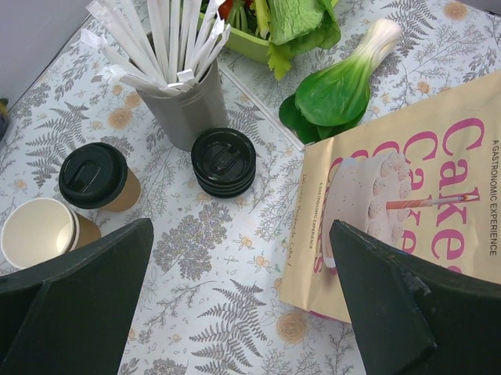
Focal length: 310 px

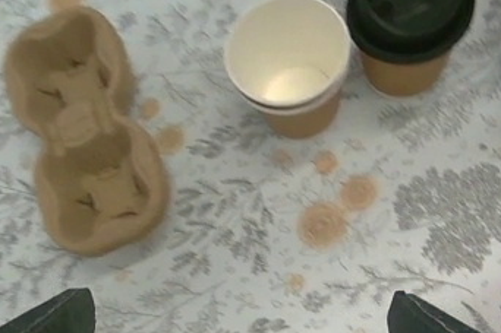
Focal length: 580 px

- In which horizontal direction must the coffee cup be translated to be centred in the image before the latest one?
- Right
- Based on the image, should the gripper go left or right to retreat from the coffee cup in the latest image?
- Left
